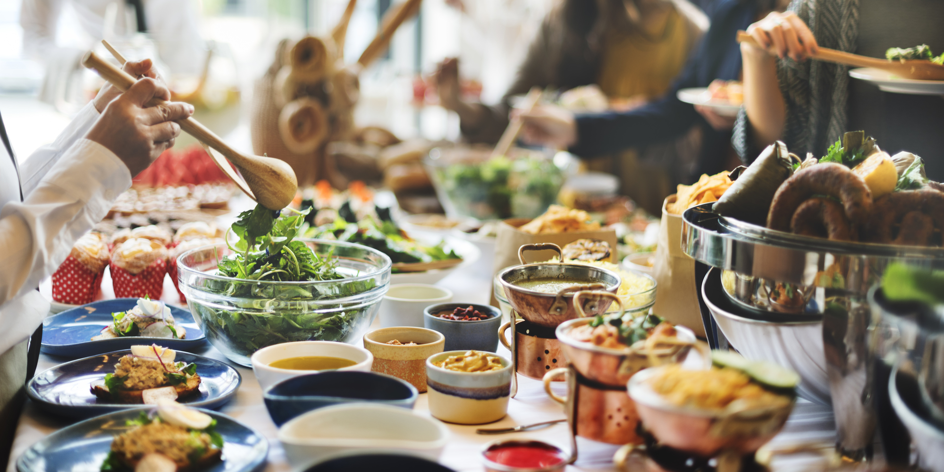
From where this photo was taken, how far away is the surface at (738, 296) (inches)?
32.0 inches
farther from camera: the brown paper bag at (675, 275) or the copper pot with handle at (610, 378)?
The brown paper bag
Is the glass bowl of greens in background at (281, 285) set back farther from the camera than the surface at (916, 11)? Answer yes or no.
No
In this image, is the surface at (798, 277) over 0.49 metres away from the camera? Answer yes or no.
Yes
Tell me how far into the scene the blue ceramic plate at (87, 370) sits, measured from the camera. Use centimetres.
88.7 centimetres
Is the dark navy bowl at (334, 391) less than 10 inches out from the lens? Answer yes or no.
No
